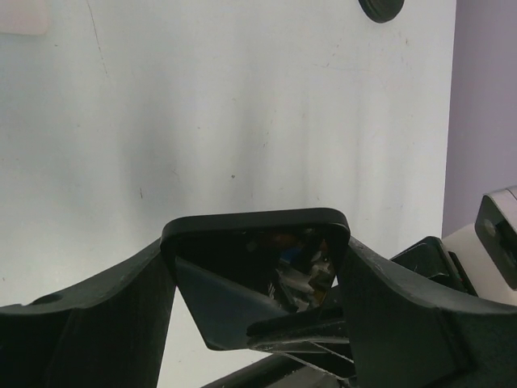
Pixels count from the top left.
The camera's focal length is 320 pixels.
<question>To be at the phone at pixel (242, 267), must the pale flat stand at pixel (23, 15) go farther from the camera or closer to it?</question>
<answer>Closer.</answer>
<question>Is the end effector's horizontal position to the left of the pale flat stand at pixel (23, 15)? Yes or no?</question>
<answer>No.</answer>
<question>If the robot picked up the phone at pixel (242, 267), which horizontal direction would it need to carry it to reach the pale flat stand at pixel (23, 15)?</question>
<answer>Left.</answer>
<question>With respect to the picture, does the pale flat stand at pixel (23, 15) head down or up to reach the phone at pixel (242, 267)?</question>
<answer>Down.</answer>
